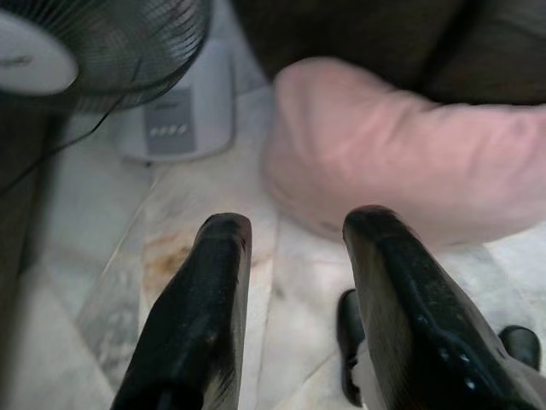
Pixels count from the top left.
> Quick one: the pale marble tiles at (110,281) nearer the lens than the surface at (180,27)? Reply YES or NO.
NO
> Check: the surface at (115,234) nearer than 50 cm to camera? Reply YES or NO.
NO
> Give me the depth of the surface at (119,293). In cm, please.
Maybe 67.6 cm.
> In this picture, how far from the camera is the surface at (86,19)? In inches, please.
That's 11.7 in.
